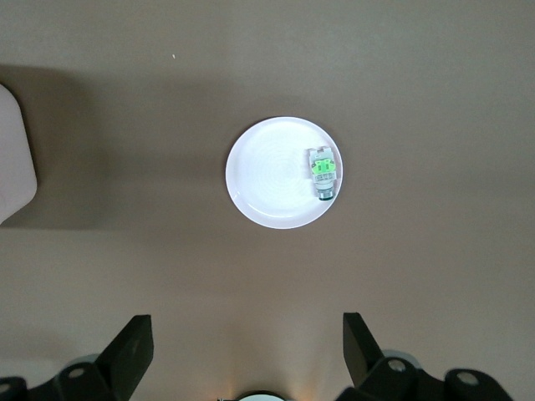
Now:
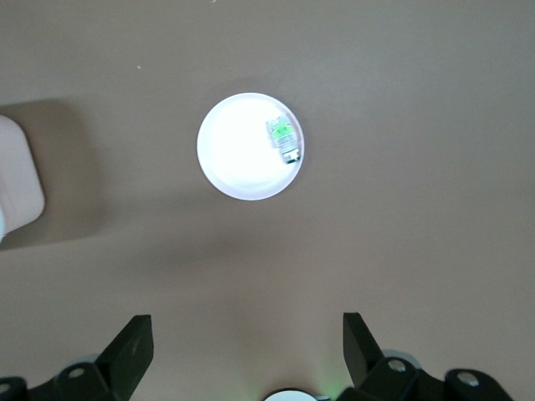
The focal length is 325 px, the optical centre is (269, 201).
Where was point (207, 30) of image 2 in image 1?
[265, 31]
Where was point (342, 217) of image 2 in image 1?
[357, 256]
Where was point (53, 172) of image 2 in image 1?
[50, 154]
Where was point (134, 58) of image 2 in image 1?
[169, 43]
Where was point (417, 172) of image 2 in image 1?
[442, 228]
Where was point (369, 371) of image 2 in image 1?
on the gripper
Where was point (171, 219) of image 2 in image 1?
[181, 228]
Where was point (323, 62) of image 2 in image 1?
[384, 99]
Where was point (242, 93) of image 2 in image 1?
[290, 116]
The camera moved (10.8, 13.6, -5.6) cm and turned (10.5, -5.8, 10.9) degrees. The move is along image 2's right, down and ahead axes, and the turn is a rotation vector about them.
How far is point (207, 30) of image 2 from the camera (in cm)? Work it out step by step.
Match in image 1: (265, 31)
Lens distortion: small
Without the rotation = (265, 31) rotated by (-10.5, 5.8, -10.9) degrees = (273, 101)
Disparity in y = 101 - 30 = 71 px
Pixels from centre = 101 - 201 = -100 px
Depth = (focal length · move down - pixels from centre · move ahead) / disparity = (325 · 13.6 - (-100) · (-5.6)) / 71 = (4420 - 560) / 71 = 3860 / 71 = 54.4 cm
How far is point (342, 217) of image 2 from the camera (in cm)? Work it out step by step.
Match in image 1: (357, 256)
Lens distortion: small
Without the rotation = (357, 256) rotated by (-10.5, 5.8, -10.9) degrees = (414, 300)
Disparity in y = 300 - 217 = 83 px
Pixels from centre = 300 - 201 = 99 px
Depth = (focal length · move down - pixels from centre · move ahead) / disparity = (325 · 13.6 - 99 · (-5.6)) / 83 = (4420 - (-554.4)) / 83 = 4974.4 / 83 = 59.9 cm
